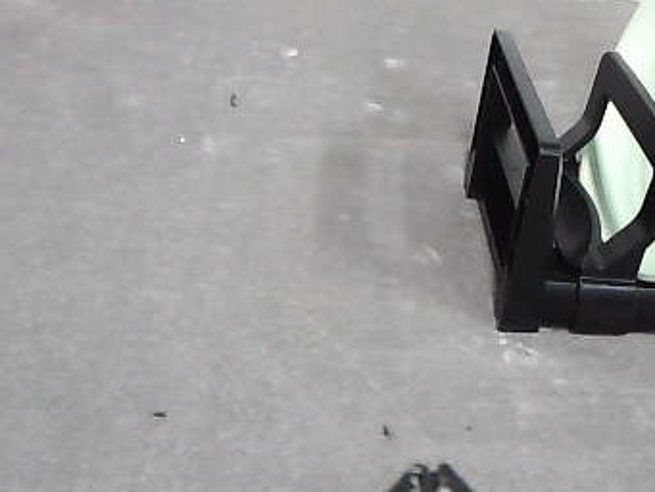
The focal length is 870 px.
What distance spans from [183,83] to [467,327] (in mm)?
241

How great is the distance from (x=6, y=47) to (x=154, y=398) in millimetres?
297

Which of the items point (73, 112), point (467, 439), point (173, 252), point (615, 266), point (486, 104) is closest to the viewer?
point (467, 439)

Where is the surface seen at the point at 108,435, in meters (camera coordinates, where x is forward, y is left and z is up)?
(0.273, 0.066, -0.058)

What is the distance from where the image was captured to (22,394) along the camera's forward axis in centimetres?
28.5

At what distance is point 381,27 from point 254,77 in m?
0.13

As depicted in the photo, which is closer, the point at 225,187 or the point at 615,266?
the point at 615,266

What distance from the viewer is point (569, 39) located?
0.63 m

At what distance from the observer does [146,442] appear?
0.27 m

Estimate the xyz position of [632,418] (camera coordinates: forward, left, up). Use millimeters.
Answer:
(294, -107, -60)

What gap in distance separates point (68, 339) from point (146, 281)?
4.2cm

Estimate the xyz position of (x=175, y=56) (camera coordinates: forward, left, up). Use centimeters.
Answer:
(52.6, 8.6, 10.8)

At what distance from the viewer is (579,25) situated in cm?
65.3

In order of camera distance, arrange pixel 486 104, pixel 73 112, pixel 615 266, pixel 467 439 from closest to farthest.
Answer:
pixel 467 439
pixel 615 266
pixel 486 104
pixel 73 112

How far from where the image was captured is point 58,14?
563mm

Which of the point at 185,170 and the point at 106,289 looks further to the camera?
the point at 185,170

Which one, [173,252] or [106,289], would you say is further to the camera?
[173,252]

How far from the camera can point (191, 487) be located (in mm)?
257

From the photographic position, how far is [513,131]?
0.37 meters

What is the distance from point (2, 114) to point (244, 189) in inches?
5.00

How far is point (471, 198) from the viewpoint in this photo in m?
0.42

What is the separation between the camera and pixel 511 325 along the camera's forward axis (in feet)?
1.09

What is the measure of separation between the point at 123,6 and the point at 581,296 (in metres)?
0.38
